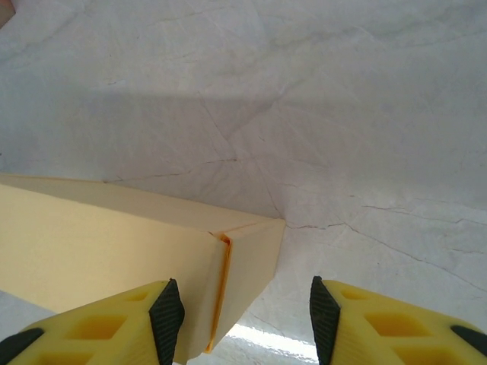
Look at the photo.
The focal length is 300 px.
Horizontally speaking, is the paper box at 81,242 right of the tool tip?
Nope
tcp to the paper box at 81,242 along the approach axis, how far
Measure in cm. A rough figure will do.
3 centimetres
